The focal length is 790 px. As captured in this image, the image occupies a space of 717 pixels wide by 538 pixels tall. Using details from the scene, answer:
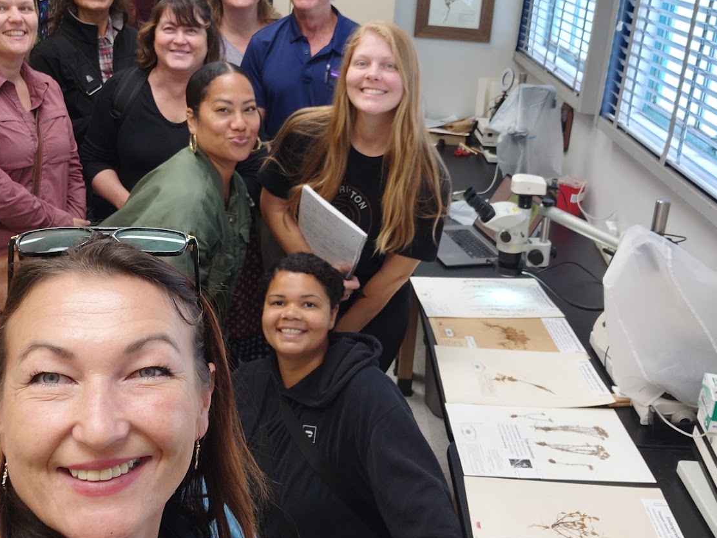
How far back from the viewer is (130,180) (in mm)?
2577

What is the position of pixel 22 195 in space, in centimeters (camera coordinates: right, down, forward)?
(-97, -21, 227)

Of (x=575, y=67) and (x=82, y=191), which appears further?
(x=575, y=67)

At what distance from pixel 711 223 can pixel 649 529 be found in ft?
3.42

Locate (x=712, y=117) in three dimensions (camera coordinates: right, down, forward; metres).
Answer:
(1.08, -0.46, 2.41)

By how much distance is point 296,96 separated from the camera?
9.16 feet

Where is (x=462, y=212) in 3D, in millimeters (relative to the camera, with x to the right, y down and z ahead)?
(453, -249, 3444)

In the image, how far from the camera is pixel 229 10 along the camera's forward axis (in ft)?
10.00

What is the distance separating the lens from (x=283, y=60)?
2805 mm

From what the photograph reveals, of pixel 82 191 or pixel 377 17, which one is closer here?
pixel 82 191

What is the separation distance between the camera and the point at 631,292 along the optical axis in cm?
198

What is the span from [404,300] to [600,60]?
153 centimetres

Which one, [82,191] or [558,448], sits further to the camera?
[82,191]

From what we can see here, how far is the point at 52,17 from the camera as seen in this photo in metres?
3.30

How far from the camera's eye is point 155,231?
3.45 ft

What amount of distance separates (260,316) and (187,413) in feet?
5.35

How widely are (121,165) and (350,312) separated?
92 centimetres

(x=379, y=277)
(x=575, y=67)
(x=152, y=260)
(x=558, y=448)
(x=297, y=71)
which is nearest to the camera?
(x=152, y=260)

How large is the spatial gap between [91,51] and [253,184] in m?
1.05

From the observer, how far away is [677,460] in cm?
189

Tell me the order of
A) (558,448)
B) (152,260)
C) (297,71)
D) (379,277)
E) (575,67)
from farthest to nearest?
(575,67), (297,71), (379,277), (558,448), (152,260)

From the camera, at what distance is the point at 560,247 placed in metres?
3.17

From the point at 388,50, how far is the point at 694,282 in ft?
3.26
